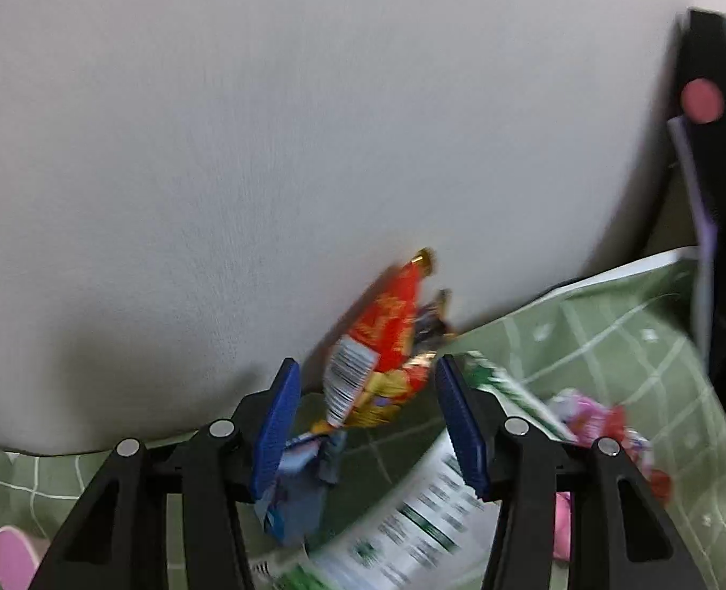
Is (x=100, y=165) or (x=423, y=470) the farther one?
(x=423, y=470)

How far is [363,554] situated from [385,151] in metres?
0.155

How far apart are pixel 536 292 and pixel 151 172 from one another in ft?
0.757

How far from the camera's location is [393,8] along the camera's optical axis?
0.070 metres

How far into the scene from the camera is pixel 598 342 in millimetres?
166

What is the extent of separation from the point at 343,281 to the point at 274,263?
0.031 m

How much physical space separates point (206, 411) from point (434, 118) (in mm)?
174

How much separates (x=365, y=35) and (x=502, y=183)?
9.0 cm

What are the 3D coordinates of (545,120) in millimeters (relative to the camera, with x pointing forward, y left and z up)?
(118, -83, 79)

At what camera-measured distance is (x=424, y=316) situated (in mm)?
160

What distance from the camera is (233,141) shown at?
0.082 meters

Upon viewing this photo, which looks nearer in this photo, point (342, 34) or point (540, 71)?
point (342, 34)

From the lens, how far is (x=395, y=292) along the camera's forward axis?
13.3cm

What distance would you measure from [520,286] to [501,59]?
0.465 feet

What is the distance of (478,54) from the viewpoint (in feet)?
0.291

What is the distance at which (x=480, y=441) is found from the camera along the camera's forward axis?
7.4 cm

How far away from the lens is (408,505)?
112mm

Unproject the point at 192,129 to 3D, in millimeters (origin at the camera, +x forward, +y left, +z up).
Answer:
(75, 48, 46)

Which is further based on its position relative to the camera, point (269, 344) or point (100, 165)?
point (269, 344)

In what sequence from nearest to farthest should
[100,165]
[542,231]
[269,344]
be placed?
[100,165], [269,344], [542,231]

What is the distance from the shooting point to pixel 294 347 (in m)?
0.148

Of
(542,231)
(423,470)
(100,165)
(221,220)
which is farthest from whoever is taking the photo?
(542,231)

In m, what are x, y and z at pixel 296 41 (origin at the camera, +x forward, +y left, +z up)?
(0.070, 0.018, 0.070)
